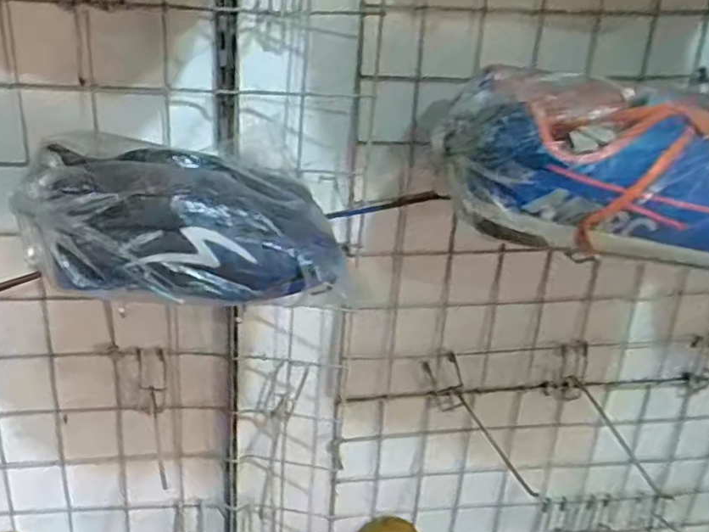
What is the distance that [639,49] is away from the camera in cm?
59.6

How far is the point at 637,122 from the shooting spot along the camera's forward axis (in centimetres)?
43.6

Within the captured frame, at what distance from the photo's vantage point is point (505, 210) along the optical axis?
0.44 metres

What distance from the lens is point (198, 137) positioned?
531 millimetres

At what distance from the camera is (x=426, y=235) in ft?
2.03

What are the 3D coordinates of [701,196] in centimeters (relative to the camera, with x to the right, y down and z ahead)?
(22.0, -4.3, 46.0)

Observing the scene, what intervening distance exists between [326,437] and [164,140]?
0.33 metres

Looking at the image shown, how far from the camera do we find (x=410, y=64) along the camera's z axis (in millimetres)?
550

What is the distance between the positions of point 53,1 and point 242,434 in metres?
0.42

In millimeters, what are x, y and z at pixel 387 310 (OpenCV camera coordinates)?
(29, 44, 621)

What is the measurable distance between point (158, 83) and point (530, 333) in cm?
42.6

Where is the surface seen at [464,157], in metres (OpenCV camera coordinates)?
(0.071, -0.071, 0.455)

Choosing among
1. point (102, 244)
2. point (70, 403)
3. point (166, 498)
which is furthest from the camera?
point (166, 498)

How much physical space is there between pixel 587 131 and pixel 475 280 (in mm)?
216

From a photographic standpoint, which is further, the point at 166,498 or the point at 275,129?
the point at 166,498

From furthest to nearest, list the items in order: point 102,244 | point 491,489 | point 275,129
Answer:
point 491,489 → point 275,129 → point 102,244

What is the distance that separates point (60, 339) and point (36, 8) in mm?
274

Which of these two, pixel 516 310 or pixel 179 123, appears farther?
pixel 516 310

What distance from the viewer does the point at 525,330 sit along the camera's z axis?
673 mm

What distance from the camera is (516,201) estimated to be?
0.44 metres

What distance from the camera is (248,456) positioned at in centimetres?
64.1

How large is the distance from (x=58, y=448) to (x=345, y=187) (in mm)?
372

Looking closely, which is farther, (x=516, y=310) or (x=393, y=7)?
(x=516, y=310)
